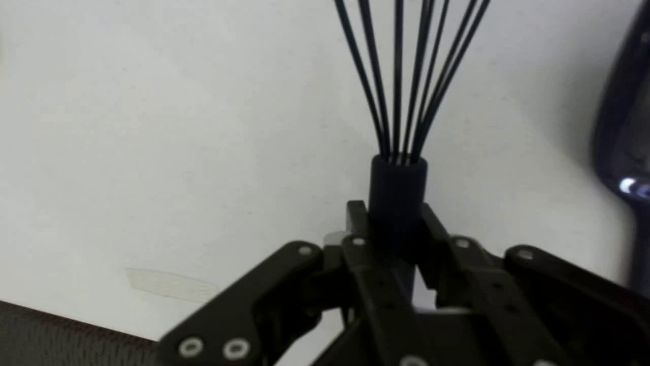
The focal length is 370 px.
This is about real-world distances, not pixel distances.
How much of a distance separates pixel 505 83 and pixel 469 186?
47 millimetres

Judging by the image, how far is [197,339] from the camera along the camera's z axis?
82 mm

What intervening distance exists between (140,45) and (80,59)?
0.155ft

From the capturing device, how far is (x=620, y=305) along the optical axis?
0.096m

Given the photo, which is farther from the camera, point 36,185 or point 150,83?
point 36,185

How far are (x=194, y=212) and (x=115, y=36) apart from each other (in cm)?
11.0

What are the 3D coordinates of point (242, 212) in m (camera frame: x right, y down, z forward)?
(-0.048, 0.016, 0.220)

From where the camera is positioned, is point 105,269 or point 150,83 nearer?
point 150,83

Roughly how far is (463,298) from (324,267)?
42 millimetres

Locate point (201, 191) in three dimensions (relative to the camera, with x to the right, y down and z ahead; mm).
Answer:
(-75, 4, 226)

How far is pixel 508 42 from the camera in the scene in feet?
0.496

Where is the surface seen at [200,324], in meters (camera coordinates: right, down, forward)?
(-0.029, 0.033, 0.087)

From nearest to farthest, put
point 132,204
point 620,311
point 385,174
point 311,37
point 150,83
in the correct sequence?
point 620,311 → point 385,174 → point 311,37 → point 150,83 → point 132,204

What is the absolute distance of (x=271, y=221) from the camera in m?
0.216

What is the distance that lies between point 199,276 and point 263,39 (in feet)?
0.515

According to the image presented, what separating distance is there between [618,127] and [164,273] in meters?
0.263

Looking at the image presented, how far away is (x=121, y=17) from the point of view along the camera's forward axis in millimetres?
206

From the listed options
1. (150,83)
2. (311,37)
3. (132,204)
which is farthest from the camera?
(132,204)

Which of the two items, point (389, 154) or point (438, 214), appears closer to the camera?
point (389, 154)

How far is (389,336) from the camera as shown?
0.247 feet

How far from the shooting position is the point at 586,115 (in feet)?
0.491

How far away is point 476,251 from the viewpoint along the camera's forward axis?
4.82 inches

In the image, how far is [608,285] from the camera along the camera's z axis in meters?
0.105
